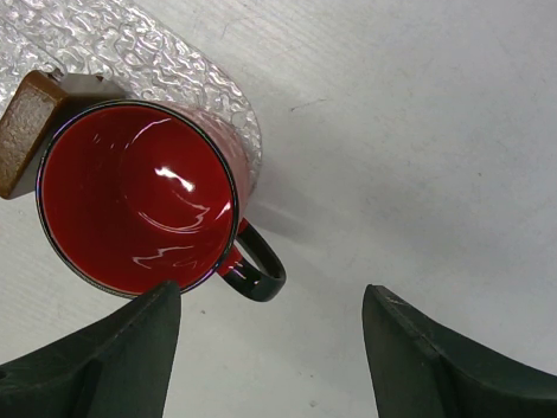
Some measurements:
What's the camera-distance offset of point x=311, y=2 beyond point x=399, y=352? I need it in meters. Close to 0.16 meters.
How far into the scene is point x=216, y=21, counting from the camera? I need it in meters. About 0.27 meters from the camera.
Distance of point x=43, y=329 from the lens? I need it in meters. I'd say 0.32 meters.
